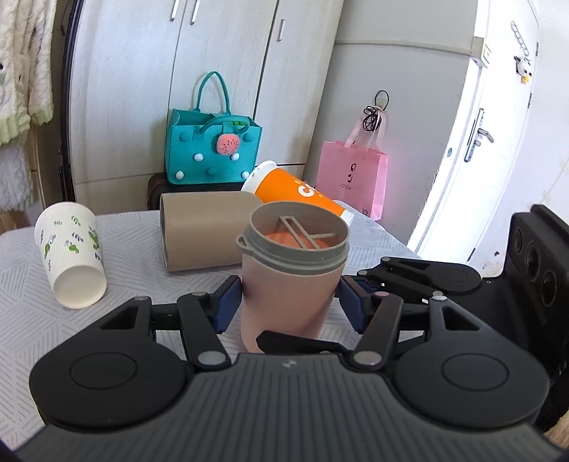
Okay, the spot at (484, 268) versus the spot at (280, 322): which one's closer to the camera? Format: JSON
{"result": "spot at (280, 322)"}
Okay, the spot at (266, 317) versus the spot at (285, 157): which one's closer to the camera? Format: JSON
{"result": "spot at (266, 317)"}
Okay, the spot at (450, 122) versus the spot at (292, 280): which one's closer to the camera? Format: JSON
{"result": "spot at (292, 280)"}
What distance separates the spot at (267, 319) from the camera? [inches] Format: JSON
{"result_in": 5.8}
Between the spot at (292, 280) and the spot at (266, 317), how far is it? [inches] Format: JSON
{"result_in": 1.3}
